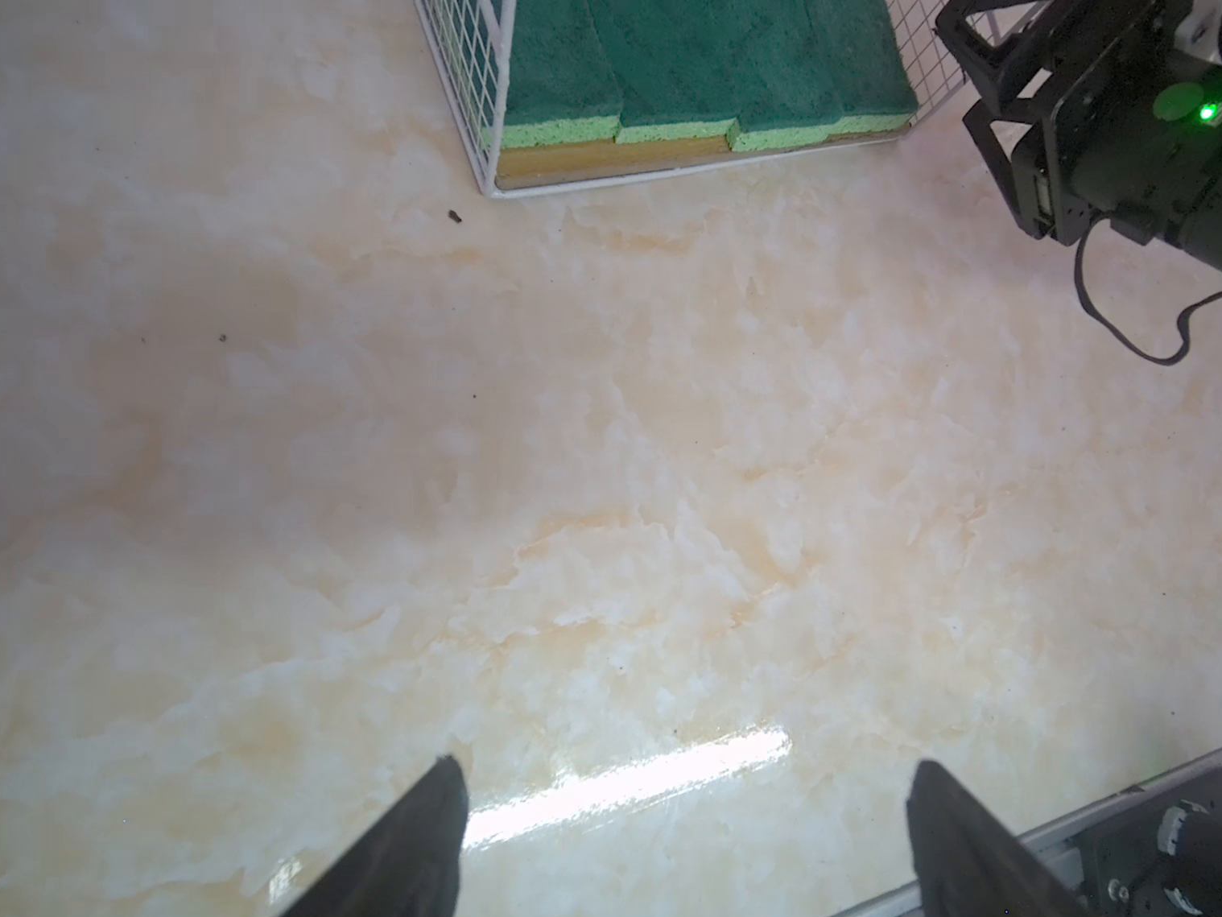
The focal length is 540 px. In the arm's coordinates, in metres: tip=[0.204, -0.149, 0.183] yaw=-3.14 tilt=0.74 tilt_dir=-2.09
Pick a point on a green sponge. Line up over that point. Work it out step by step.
Green sponge: at (566, 95)
Where the gripper would land: (535, 652)
Offset right in the picture: about -0.002 m
Offset up in the picture: about 0.239 m
Picture right, in the arm's axes = (cos(yaw), sin(yaw)) = (cos(-3.14), sin(-3.14)) = (-1.000, -0.002)
Picture up, in the arm's axes = (-sin(yaw), cos(yaw)) = (0.002, -1.000)
Move = offset right * picture right + offset up * picture up = -0.002 * (-1.000, -0.002) + 0.239 * (0.002, -1.000) = (0.002, -0.239) m
New position = tip + move = (0.204, -0.149) + (0.002, -0.239) = (0.206, -0.388) m
Distance to move = sqrt(0.002^2 + (-0.239)^2) = 0.239 m
Lined up before moving (within 0.02 m)? 0.239 >= 0.02, so no
